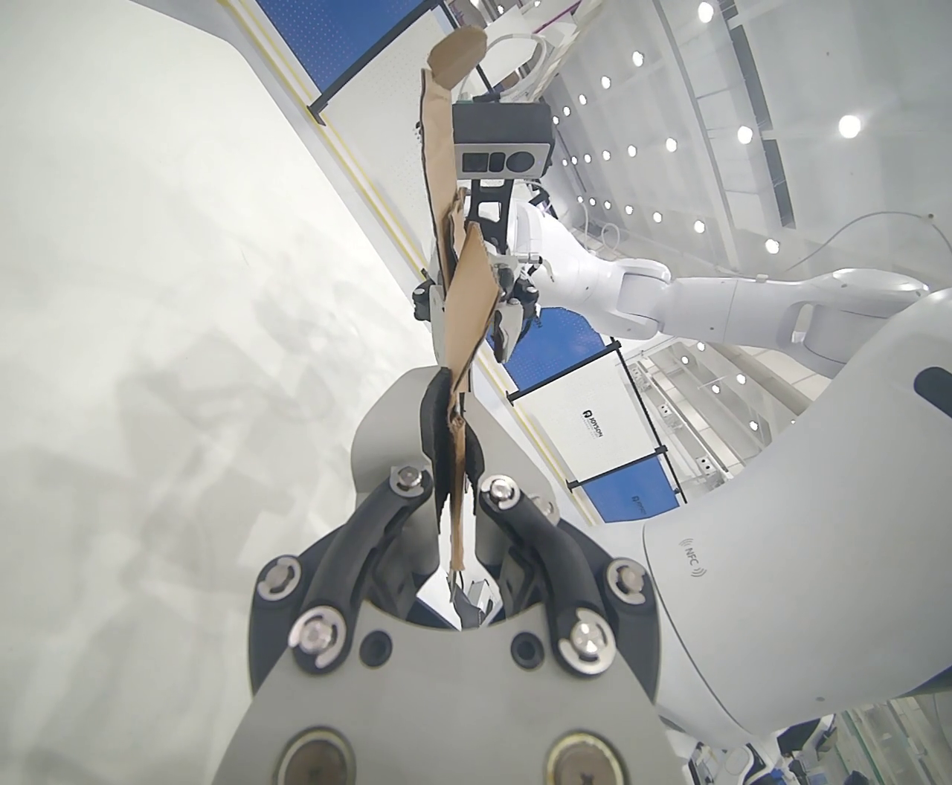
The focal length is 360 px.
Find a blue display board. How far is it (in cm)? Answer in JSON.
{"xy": [636, 491], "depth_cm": 366.1}
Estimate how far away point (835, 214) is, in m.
3.583
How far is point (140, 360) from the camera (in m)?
0.201
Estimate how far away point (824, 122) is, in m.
3.151
